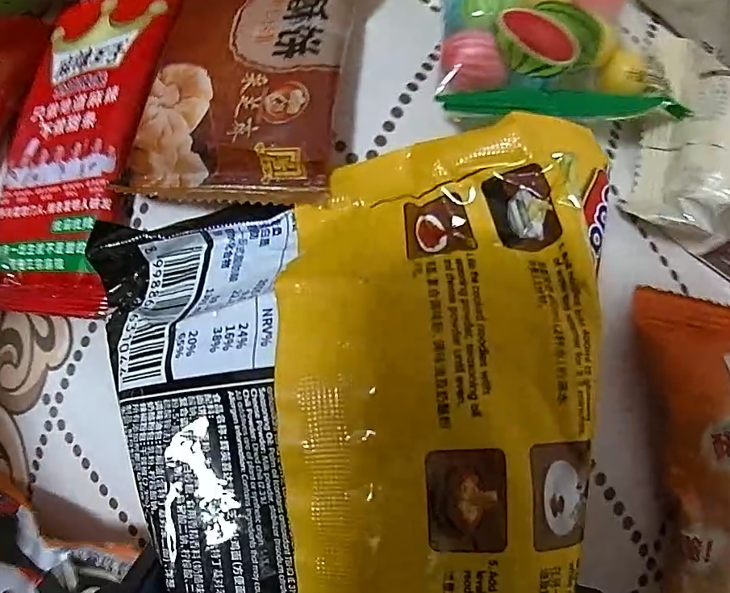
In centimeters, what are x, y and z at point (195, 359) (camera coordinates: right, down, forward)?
(-2.7, 0.9, 7.5)

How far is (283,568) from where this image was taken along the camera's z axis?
0.064m

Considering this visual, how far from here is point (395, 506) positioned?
0.063 m

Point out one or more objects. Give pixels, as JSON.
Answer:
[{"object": "large yellow-and-black noodle packet", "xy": [392, 382]}, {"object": "red spicy-strip packet", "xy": [68, 148]}, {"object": "fruit-candy bag", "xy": [536, 26]}, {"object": "brown walnut-cake packet", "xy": [254, 74]}]

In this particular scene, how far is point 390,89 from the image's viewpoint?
0.471 ft

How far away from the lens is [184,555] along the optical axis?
0.224ft

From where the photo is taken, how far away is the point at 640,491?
12.0 cm

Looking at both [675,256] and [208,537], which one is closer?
[208,537]

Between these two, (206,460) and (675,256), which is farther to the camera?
(675,256)

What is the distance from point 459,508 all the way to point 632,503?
90 mm

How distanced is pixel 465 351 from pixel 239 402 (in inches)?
1.32

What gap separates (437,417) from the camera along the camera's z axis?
6.5 centimetres

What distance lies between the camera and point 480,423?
6.4cm

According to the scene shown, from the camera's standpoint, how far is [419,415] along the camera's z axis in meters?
0.065

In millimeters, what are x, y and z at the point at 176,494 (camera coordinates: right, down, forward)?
(-30, 30, 71)
